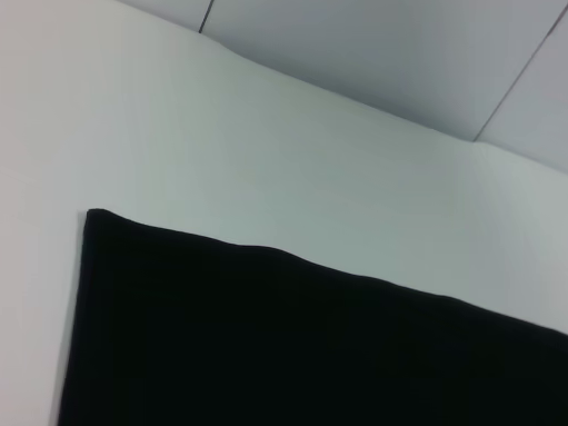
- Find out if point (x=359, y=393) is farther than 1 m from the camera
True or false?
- False
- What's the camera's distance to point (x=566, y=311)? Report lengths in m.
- 0.613 m
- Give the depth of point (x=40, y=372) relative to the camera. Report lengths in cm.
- 31.5 cm
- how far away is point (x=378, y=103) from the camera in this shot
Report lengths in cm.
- 84.2 cm
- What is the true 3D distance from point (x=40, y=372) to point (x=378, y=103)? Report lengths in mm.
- 612 mm
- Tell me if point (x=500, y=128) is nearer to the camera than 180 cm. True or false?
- True
